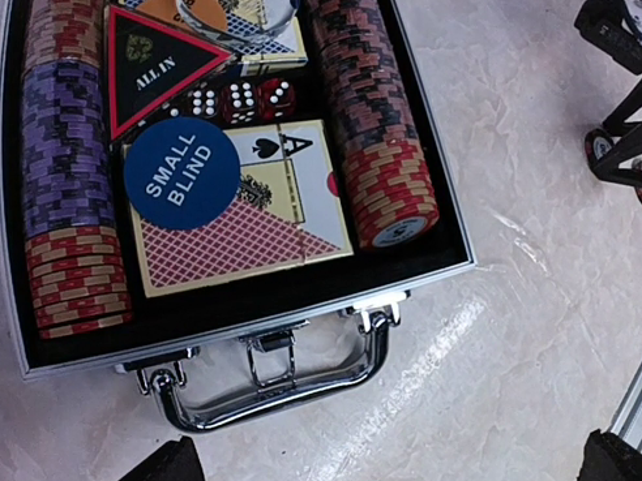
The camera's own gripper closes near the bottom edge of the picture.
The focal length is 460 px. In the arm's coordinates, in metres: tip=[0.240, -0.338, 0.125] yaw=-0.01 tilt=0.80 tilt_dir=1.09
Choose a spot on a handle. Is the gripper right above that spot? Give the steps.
Handle: pixel (273, 395)
Spot straight below the gripper: (283, 410)
Error right in the picture ~ -0.005 m
Error up in the picture ~ 0.007 m
Picture right, in the arm's axes = (cos(yaw), sin(yaw)) = (cos(-0.01), sin(-0.01)) = (1.000, -0.010)
Picture up, in the arm's axes = (-sin(yaw), cos(yaw)) = (0.010, 1.000)
Move = error right * picture right + error up * picture up = -0.005 * (1.000, -0.010) + 0.007 * (0.010, 1.000) = (-0.005, 0.007) m
Target = tip + move = (0.240, -0.338) + (-0.005, 0.007) = (0.235, -0.331) m
Distance to move = sqrt((-0.005)**2 + 0.007**2) = 0.009 m
Lined up (within 0.02 m)? 0.009 < 0.02, so yes
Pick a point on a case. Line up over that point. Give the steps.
Case: pixel (363, 286)
Spot straight below the gripper: (283, 410)
Error right in the picture ~ 0.028 m
Error up in the picture ~ 0.054 m
Picture right, in the arm's axes = (cos(yaw), sin(yaw)) = (cos(-0.01), sin(-0.01)) = (1.000, -0.010)
Picture up, in the arm's axes = (-sin(yaw), cos(yaw)) = (0.010, 1.000)
Move = error right * picture right + error up * picture up = 0.028 * (1.000, -0.010) + 0.054 * (0.010, 1.000) = (0.029, 0.054) m
Target = tip + move = (0.240, -0.338) + (0.029, 0.054) = (0.269, -0.284) m
Distance to move = sqrt(0.029**2 + 0.054**2) = 0.061 m
Lined up already (within 0.02 m)? 0.061 >= 0.02, so no
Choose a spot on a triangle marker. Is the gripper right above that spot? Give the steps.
Triangle marker: pixel (157, 60)
Spot straight below the gripper: (283, 410)
Error right in the picture ~ -0.067 m
Error up in the picture ~ 0.140 m
Picture right, in the arm's axes = (cos(yaw), sin(yaw)) = (cos(-0.01), sin(-0.01)) = (1.000, -0.010)
Picture up, in the arm's axes = (-sin(yaw), cos(yaw)) = (0.010, 1.000)
Move = error right * picture right + error up * picture up = -0.067 * (1.000, -0.010) + 0.140 * (0.010, 1.000) = (-0.066, 0.141) m
Target = tip + move = (0.240, -0.338) + (-0.066, 0.141) = (0.174, -0.197) m
Distance to move = sqrt((-0.066)**2 + 0.141**2) = 0.156 m
Lined up (within 0.02 m)? 0.156 >= 0.02, so no
